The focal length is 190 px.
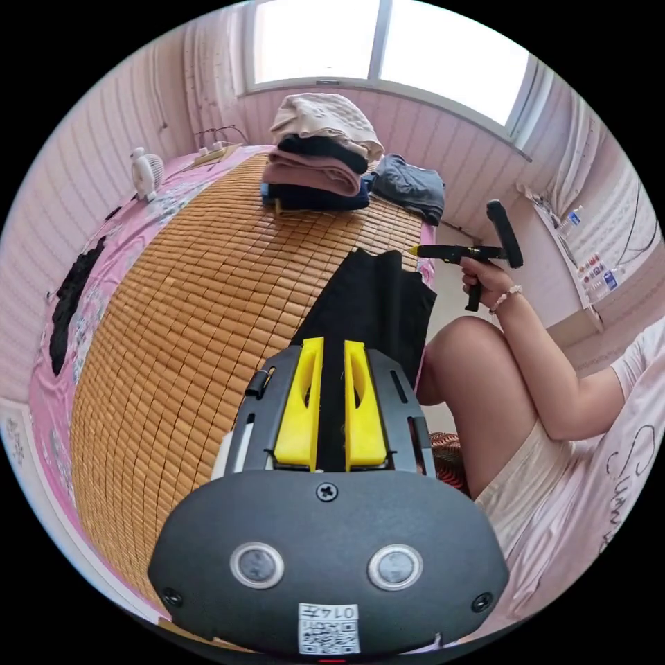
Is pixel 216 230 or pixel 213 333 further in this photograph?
pixel 216 230

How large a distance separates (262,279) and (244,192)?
51.7 centimetres

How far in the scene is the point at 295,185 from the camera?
1.418 feet

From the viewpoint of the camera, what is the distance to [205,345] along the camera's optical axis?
1.260ft

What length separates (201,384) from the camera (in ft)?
1.170

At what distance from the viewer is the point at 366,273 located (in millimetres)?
441

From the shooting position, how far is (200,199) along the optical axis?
1.955 ft

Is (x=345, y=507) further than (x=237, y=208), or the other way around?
(x=237, y=208)

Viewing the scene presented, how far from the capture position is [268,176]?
1.317 feet

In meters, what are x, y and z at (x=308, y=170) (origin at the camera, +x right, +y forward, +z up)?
(-0.067, 0.396, 0.441)

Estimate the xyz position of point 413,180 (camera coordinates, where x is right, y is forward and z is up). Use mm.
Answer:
(281, 519, 561)

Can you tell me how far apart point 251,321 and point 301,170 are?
41.7 cm

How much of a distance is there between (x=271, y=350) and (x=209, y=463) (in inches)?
10.87

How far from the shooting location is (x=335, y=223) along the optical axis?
0.508m

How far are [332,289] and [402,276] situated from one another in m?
0.174

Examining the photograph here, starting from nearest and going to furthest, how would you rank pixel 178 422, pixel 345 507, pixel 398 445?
1. pixel 345 507
2. pixel 398 445
3. pixel 178 422

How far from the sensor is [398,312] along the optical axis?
40.2cm

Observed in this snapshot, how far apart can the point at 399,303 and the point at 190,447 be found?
0.554 meters

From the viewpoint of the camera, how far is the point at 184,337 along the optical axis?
393 millimetres

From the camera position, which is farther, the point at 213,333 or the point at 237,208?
the point at 237,208

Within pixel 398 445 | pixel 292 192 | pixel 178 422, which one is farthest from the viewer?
pixel 292 192

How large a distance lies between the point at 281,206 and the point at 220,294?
320mm

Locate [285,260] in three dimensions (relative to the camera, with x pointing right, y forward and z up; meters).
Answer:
(-0.121, 0.458, 0.196)
